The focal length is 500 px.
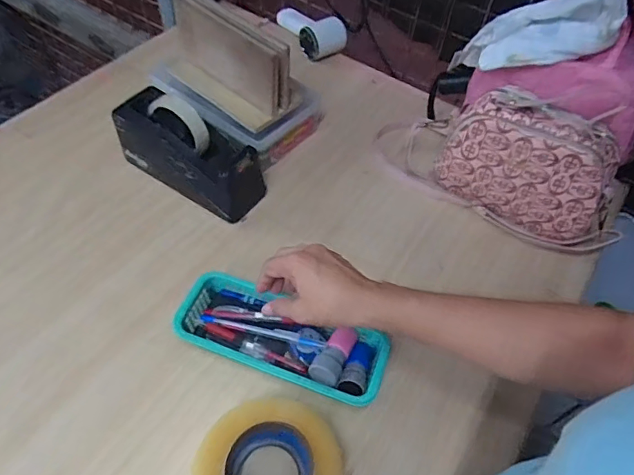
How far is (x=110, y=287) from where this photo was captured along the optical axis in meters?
0.595

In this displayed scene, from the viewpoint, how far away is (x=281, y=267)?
18.52 inches

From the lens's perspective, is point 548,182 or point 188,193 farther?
point 188,193

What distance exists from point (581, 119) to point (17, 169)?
793mm

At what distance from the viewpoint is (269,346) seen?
1.811ft

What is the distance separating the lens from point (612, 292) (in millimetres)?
931

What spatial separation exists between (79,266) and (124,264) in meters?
0.055

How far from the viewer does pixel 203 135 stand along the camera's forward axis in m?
0.663

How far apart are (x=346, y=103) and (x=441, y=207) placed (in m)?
0.288

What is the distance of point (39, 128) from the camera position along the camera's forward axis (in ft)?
2.598

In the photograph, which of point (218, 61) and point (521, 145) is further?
point (218, 61)

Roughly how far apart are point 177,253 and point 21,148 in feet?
1.118

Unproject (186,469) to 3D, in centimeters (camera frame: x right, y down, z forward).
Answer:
(-13.0, 23.1, 49.4)

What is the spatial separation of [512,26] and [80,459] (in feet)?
2.453

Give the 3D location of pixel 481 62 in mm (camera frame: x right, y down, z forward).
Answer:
(237, -251, 714)

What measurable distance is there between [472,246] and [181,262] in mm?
406

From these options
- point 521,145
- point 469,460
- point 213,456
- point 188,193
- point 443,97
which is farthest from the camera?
point 443,97

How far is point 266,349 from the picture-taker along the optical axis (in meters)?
0.539

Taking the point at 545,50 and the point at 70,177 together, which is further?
the point at 70,177

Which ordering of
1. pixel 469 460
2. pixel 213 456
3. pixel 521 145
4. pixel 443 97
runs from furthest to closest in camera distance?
pixel 443 97 > pixel 521 145 > pixel 469 460 > pixel 213 456

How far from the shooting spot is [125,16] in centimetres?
127.3

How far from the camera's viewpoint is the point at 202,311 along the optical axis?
561 mm

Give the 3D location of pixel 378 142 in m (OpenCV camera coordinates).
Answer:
(0.098, -0.152, 0.797)
